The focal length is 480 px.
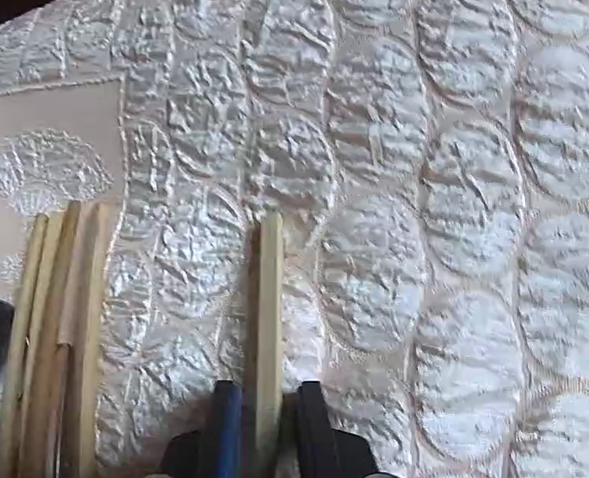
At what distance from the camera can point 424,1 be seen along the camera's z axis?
0.421ft

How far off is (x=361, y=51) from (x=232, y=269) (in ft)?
0.255

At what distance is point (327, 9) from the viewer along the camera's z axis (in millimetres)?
138

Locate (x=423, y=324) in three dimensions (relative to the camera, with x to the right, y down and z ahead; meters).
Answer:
(0.034, 0.022, 0.123)

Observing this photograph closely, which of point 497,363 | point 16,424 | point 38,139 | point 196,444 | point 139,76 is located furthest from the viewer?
point 38,139

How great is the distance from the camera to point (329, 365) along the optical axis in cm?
12.6

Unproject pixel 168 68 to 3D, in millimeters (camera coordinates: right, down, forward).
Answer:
(-43, -61, 157)

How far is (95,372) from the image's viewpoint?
0.141 meters

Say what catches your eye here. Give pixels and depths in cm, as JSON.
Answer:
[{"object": "quilted cream tablecloth", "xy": [527, 189], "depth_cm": 12.0}]

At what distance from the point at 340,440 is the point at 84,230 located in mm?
124

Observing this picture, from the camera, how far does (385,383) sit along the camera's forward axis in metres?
0.120

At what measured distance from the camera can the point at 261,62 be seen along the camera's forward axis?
0.146 m

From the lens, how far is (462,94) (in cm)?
12.7

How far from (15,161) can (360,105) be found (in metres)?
0.154

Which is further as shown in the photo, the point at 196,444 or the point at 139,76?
the point at 139,76

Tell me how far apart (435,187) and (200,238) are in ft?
0.245

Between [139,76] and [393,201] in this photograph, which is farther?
[139,76]

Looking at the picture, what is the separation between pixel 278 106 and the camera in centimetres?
14.6
